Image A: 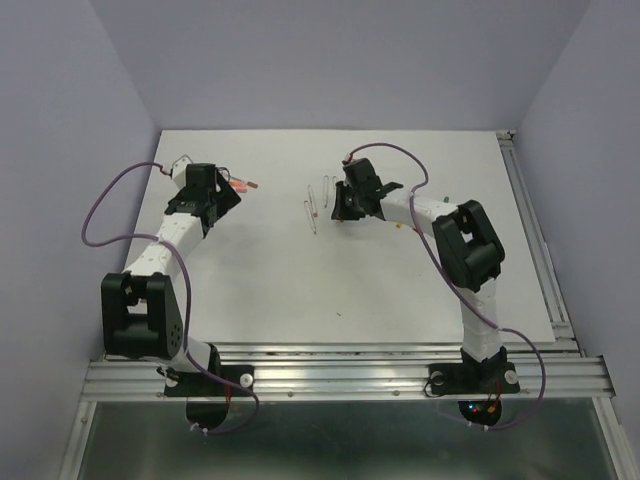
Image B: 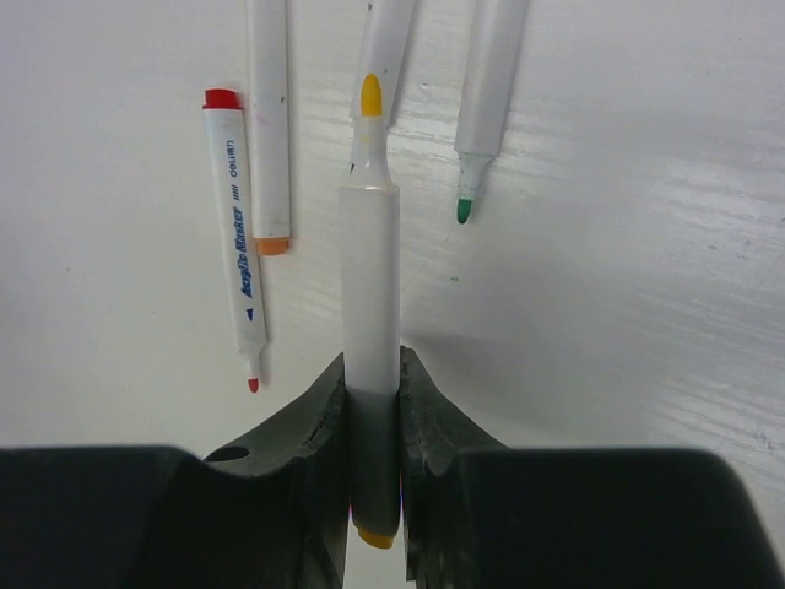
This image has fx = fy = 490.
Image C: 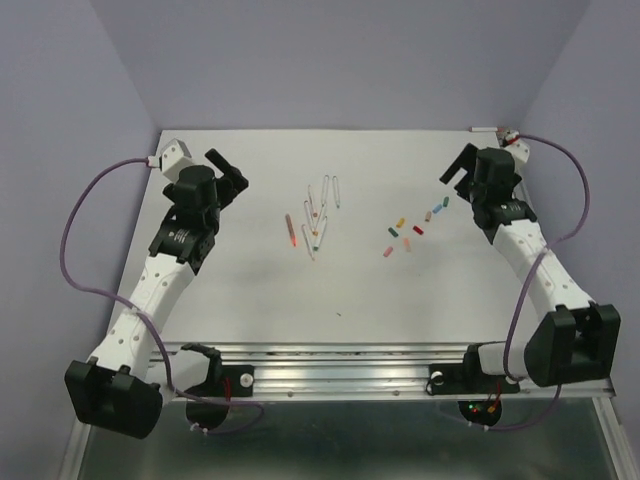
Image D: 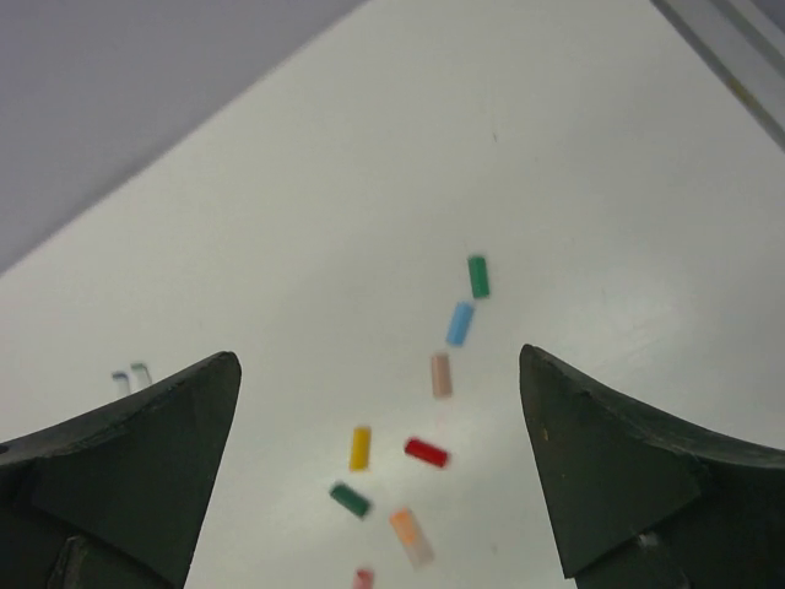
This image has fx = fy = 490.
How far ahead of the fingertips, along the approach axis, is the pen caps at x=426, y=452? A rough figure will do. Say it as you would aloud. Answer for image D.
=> five centimetres
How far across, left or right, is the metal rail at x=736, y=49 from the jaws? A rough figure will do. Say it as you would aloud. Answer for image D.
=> right by twenty-four centimetres
